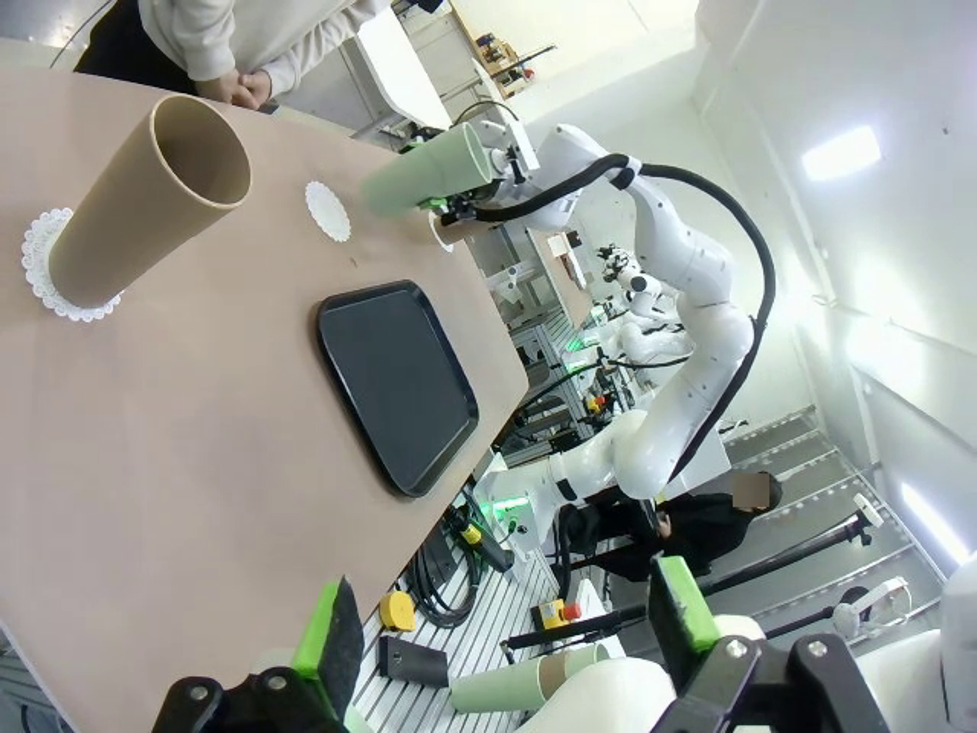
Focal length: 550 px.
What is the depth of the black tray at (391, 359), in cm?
73.4
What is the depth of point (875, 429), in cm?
371.9
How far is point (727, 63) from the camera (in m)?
3.597
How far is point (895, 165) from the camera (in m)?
2.244
